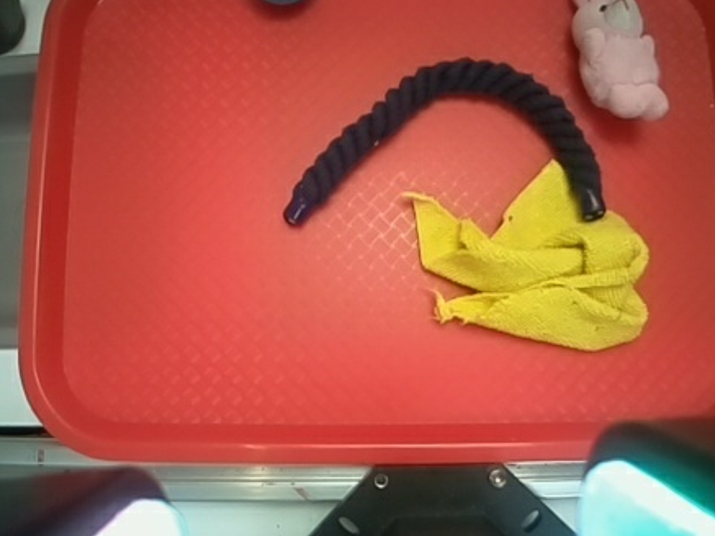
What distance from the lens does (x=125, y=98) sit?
0.325 metres

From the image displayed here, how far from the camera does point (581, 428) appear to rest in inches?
10.92

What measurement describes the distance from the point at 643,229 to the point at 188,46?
11.26 inches

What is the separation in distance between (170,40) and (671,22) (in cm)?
30.4

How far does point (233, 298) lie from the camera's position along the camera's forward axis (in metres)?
0.302

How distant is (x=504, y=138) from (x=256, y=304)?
0.557ft

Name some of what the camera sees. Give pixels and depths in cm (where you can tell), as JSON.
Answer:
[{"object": "red tray", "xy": [187, 339], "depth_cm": 30.0}, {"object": "pink plush bunny", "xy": [619, 53], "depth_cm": 28.4}, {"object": "blue rope", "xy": [462, 77]}, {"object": "yellow cloth", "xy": [550, 262], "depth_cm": 27.0}]

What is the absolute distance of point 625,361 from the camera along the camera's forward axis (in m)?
0.287

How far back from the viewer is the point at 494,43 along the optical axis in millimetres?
321

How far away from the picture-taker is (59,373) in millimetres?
296

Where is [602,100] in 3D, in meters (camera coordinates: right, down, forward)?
(0.135, -0.093, 0.293)

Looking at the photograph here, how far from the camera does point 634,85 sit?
28.3 cm

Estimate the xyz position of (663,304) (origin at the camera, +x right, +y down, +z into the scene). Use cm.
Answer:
(17.3, 2.0, 29.2)

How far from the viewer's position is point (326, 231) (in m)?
0.306

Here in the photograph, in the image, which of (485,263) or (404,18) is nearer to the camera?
(485,263)

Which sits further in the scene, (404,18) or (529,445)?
(404,18)

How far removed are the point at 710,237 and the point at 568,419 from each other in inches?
5.35
